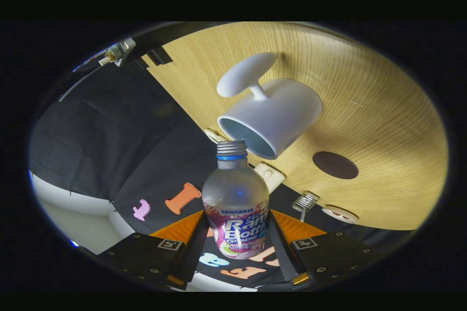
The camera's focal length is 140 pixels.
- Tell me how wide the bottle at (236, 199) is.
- approximately 0.06 meters
